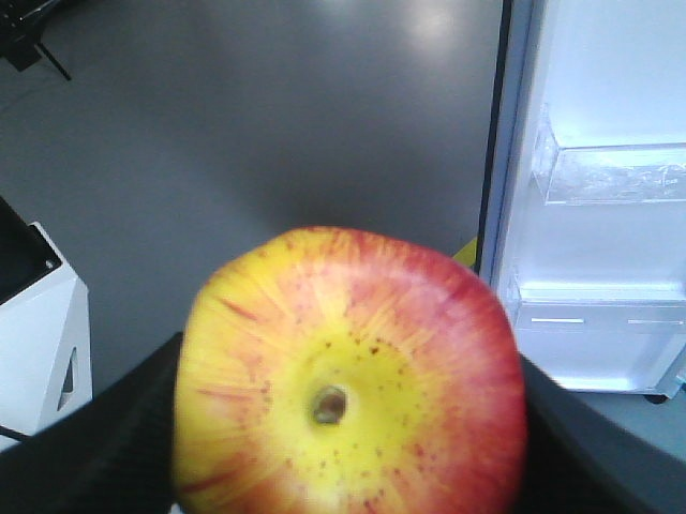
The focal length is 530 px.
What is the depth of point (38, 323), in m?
0.53
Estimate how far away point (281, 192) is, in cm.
171.2
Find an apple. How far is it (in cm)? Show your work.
Pixel: (348, 387)
Endpoints: (178, 369), (520, 369)
Size in pixels = 520 − 178 = 342 px
True size ≈ 6.0 cm
Distance = focal length × true size ÷ size in pixels = 530 × 6.0 ÷ 342 = 9.3 cm
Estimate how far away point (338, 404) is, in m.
0.09
